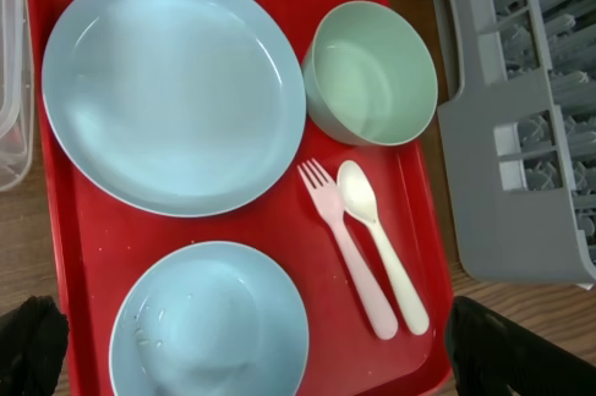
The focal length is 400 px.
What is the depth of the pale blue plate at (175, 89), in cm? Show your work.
Physical size ~ 18.5 cm
Edges: (43, 91), (304, 91)
Apparent size = 304 - 43 = 261 px
Distance from the camera = focal length * physical size / apparent size = 400 * 18.5 / 261 = 28.4 cm
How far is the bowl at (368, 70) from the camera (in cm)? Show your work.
Physical size ~ 11.6 cm
Edges: (370, 3), (370, 143)
Apparent size = 143 - 3 = 140 px
Distance from the camera = focal length * physical size / apparent size = 400 * 11.6 / 140 = 33.1 cm
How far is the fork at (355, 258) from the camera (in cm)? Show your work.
Physical size ~ 15.7 cm
Edges: (309, 160), (392, 336)
Apparent size = sqrt((392 - 309)**2 + (336 - 160)**2) = 195 px
Distance from the camera = focal length * physical size / apparent size = 400 * 15.7 / 195 = 32.2 cm
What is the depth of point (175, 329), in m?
0.27
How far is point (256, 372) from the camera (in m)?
0.27
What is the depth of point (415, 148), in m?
0.35
